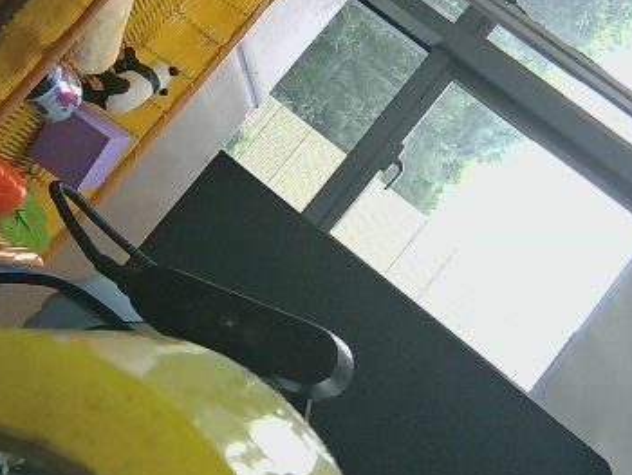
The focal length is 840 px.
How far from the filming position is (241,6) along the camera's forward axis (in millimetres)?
862

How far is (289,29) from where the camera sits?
4.145 ft

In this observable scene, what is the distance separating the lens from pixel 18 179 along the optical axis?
725 millimetres

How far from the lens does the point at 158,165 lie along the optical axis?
3.884ft

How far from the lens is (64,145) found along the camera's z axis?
0.76 meters

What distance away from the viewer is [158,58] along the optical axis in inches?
33.27

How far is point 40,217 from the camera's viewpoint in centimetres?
77.9

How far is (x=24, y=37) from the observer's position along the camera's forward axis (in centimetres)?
60.3

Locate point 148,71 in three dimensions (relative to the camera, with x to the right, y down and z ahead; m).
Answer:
(-0.161, -0.161, 0.797)

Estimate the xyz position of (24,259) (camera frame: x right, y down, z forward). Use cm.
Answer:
(-27.6, 2.1, 78.6)

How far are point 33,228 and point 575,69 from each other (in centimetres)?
96.6

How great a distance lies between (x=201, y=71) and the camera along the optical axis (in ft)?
2.83

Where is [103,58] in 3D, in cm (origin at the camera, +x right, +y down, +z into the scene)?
(-17.5, -14.8, 67.9)
